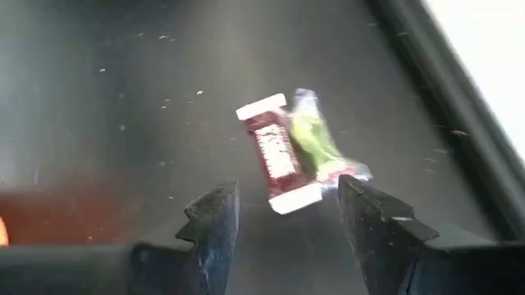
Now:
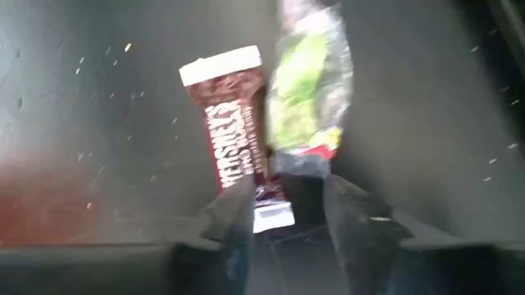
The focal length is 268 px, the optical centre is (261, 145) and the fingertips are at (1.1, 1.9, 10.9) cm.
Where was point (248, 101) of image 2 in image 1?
[281, 124]
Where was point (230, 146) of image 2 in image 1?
[273, 151]
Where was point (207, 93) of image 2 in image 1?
[256, 123]
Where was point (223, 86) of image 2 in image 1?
[265, 117]
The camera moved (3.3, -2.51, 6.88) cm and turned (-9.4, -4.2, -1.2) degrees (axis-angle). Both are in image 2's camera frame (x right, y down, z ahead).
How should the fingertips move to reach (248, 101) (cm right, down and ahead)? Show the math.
Match in image 1: (281, 124)
Lens distortion: small
Corrected for the turn = (281, 124) rotated by (9.4, 4.2, 1.2) degrees = (303, 79)
Shift in x = 303 - 248 = 55 px
Pixels from centre = 303 - 261 = 42 px
Depth = (focal length · move right - pixels from centre · move ahead) / shift = (268 · 3.3 - 42 · 6.88) / 55 = (884.4 - 288.96) / 55 = 595.44 / 55 = 10.8 cm
Right of the camera = (x - centre x) · depth / focal length = (248 - 261) · 10.8 / 268 = -0.5 cm
Down from the camera = (y - centre y) · depth / focal length = (101 - 145) · 10.8 / 268 = -1.8 cm
Offset = (right, down, depth) - fingertips = (-0.5, -1.8, 10.8) - (1.1, 1.9, 10.9) = (-1.6, -3.7, -0.1) cm
Between the fingers? no
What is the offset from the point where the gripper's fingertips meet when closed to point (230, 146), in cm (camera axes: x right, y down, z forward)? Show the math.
Match in image 1: (273, 151)
Lens distortion: small
Corrected for the turn = (273, 151) rotated by (9.4, 4.2, 1.2) degrees = (293, 107)
Shift in x = 293 - 230 = 63 px
Pixels from centre = 293 - 261 = 32 px
Depth = (focal length · move right - pixels from centre · move ahead) / shift = (268 · 3.3 - 32 · 6.88) / 63 = (884.4 - 220.16) / 63 = 664.24 / 63 = 10.5 cm
Right of the camera = (x - centre x) · depth / focal length = (230 - 261) · 10.5 / 268 = -1.2 cm
Down from the camera = (y - centre y) · depth / focal length = (146 - 145) · 10.5 / 268 = 0.0 cm
Offset = (right, down, depth) - fingertips = (-1.2, 0.0, 10.5) - (1.1, 1.9, 10.9) = (-2.3, -1.9, -0.4) cm
Between the fingers? no
